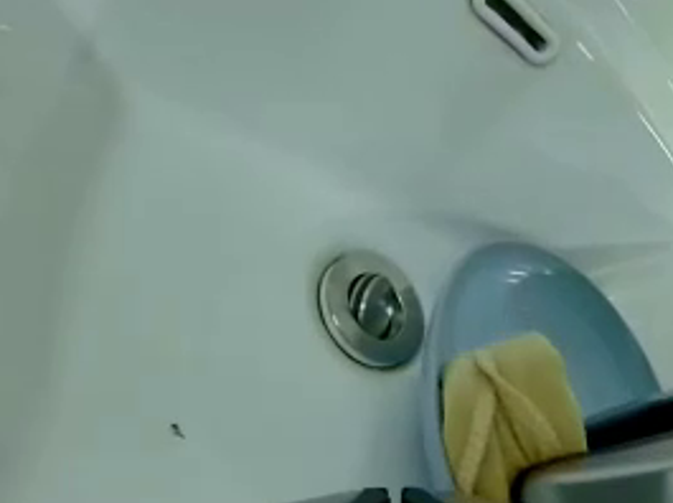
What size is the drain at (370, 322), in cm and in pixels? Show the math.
Actual span ≈ 5.8 cm
Edges: (370, 252), (370, 367)
Apparent span = 367 - 252 = 115 px
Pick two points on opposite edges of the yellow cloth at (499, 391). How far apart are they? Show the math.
Actual span ≈ 4.6 cm
Edges: (486, 349), (523, 468)
Apparent span = √((523 - 486)² + (468 - 349)²) = 125 px
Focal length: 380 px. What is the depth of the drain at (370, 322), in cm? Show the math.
Depth = focal length · actual span / apparent span = 380 · 5.8 / 115 = 19.2 cm
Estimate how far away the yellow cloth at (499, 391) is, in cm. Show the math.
Depth = focal length · actual span / apparent span = 380 · 4.6 / 125 = 14.0 cm
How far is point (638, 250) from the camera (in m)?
0.30
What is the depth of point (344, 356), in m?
0.17
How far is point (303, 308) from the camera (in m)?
0.16
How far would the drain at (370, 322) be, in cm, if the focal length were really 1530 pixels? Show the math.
Depth = focal length · actual span / apparent span = 1530 · 5.8 / 115 = 77.2 cm
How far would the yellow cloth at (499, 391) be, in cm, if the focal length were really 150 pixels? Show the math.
Depth = focal length · actual span / apparent span = 150 · 4.6 / 125 = 5.5 cm
